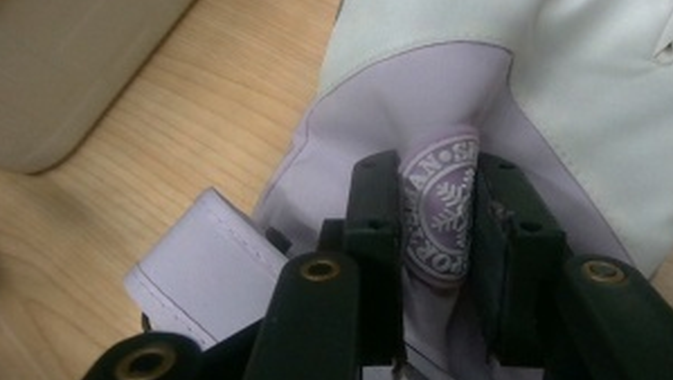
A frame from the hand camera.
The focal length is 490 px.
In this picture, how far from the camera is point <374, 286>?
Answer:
7.5 centimeters
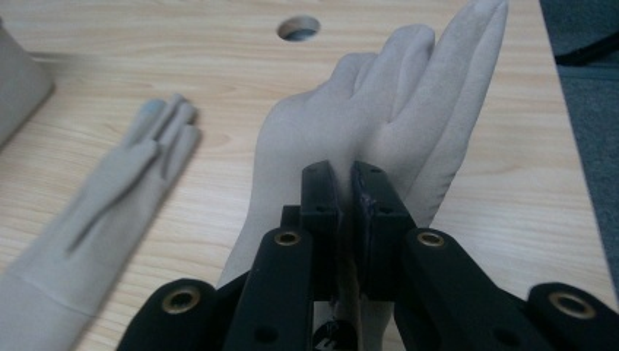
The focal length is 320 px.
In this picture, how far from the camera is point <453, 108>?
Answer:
12.1 centimeters
